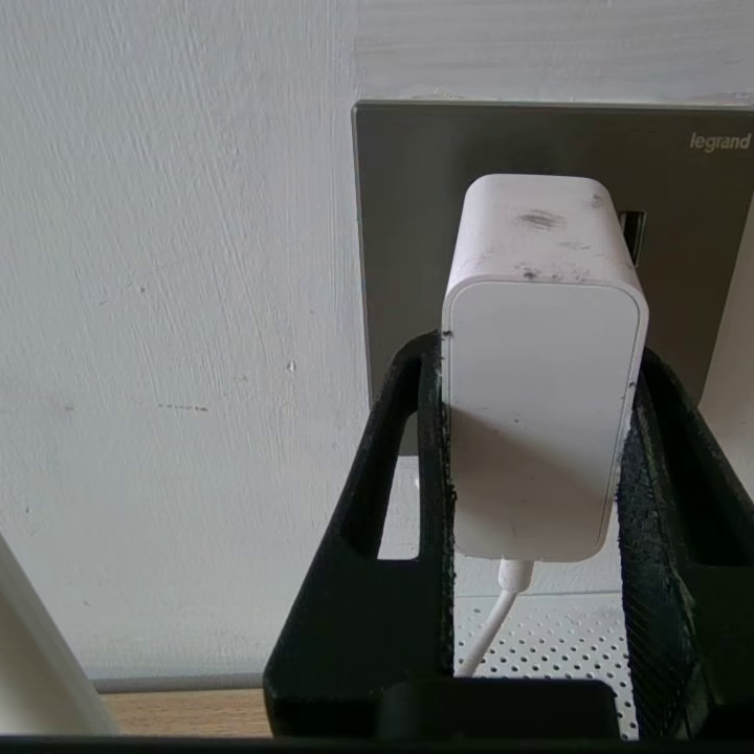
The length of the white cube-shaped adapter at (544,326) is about 7.3cm.
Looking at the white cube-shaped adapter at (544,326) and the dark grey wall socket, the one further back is the dark grey wall socket.
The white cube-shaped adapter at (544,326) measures 3.0cm across.
